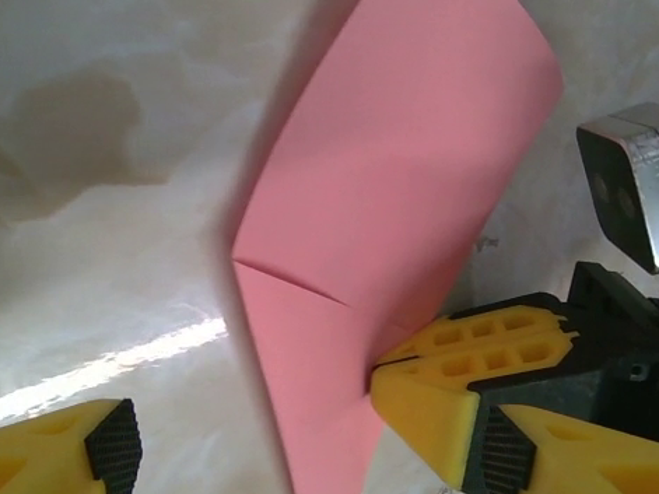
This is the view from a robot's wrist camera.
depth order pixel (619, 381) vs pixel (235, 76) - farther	Pixel (619, 381).
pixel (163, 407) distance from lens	141 millimeters.
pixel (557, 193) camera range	250 millimeters.
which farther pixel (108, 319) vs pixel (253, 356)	Pixel (253, 356).
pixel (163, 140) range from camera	125 millimeters.
